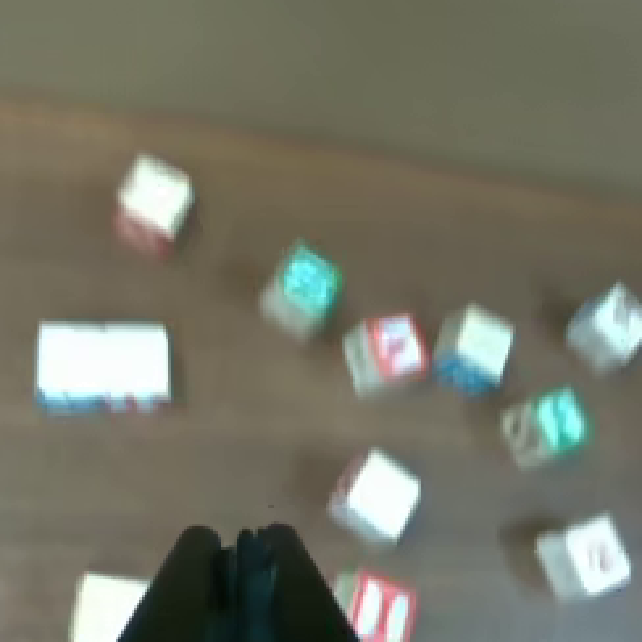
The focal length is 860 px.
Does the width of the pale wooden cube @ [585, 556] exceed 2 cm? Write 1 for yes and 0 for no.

1

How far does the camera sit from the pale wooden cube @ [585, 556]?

Measured from the camera, the pale wooden cube @ [585, 556] is 42.1 cm away.

